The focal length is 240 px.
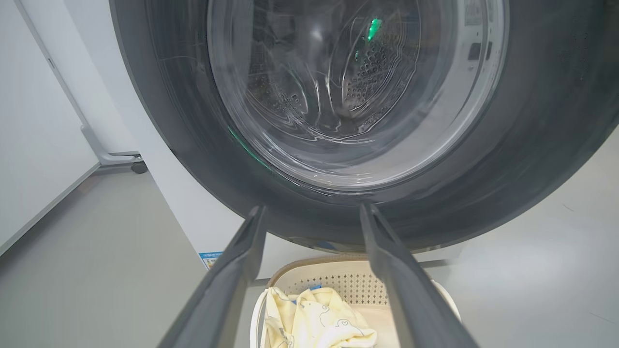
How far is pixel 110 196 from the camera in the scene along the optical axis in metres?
0.91

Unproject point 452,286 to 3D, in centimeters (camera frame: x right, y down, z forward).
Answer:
(32.0, 22.1, 51.7)

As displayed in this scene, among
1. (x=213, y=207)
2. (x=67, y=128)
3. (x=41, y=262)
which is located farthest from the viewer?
(x=67, y=128)

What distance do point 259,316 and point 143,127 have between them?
1.026 feet

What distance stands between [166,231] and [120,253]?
129 mm

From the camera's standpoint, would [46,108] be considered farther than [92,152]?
No

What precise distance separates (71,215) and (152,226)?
36.9 cm

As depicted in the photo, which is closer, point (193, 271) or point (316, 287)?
point (316, 287)

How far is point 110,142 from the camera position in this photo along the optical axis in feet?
3.30

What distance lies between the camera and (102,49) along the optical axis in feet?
0.86

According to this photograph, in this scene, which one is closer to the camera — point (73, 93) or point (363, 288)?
point (363, 288)

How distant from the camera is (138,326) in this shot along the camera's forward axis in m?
0.49

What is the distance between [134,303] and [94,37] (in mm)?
548

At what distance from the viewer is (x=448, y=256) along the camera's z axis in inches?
21.03

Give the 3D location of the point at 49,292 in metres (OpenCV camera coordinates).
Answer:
(-0.664, 0.273, 0.576)

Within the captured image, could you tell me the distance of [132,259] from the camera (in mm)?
646

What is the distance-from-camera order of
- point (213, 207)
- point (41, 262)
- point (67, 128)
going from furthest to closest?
point (67, 128) → point (41, 262) → point (213, 207)

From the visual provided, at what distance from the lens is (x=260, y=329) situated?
1.139 ft

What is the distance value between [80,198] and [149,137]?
0.91 metres

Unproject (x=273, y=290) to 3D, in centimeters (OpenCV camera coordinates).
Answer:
(-5.0, 15.4, 35.1)

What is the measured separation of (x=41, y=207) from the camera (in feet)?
2.56

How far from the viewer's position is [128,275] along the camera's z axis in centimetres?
60.5

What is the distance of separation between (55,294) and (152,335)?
33.5 cm
